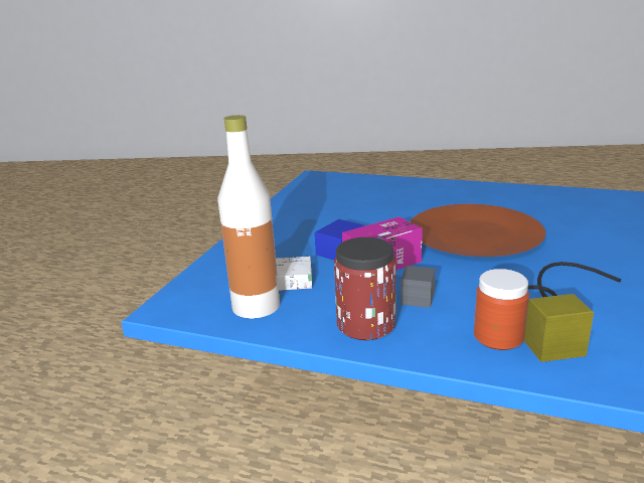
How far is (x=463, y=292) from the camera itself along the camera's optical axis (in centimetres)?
92.1

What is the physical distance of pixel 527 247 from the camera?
1.022m

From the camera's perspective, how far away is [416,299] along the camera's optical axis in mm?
884

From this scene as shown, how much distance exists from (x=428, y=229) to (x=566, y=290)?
0.983ft

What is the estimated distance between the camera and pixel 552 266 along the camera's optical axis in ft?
3.222

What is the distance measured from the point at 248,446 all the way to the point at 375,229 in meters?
0.781

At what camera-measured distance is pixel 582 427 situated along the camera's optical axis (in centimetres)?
148.1

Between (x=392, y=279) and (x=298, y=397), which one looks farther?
(x=298, y=397)

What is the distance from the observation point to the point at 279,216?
1256 millimetres

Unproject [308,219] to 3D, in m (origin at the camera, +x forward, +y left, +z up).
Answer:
(1.232, 0.029, 0.046)

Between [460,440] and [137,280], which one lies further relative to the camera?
[137,280]

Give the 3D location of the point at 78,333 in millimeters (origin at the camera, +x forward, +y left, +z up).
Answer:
(2006, 850, -322)

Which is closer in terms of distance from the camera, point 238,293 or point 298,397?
point 238,293

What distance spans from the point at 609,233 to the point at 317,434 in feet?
2.847

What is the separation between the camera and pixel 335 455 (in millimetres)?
1435

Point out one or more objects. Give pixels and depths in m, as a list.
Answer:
- jar (501, 309): 0.744 m
- plate (479, 229): 1.130 m
- box (294, 273): 0.953 m

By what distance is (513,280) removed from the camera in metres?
0.758

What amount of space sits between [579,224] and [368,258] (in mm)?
586
